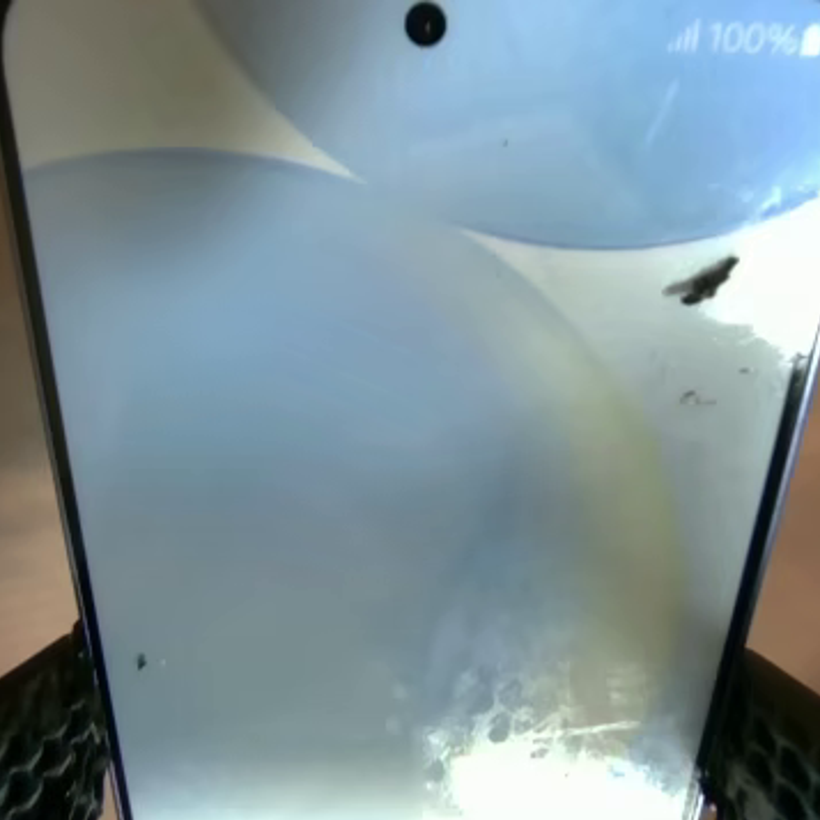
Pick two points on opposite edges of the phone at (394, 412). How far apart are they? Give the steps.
True span ≈ 7.5 cm
Opposite edges: (44, 412), (802, 412)
Span in the image = 802 − 44 = 758 px
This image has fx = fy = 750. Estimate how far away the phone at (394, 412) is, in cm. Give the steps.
Depth = focal length × true span / span in the image = 750 × 7.5 / 758 = 7.4 cm
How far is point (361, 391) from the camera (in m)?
0.074
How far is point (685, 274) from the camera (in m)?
0.068
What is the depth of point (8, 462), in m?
0.146
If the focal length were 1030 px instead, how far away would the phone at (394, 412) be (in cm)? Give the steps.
Depth = focal length × true span / span in the image = 1030 × 7.5 / 758 = 10.2 cm
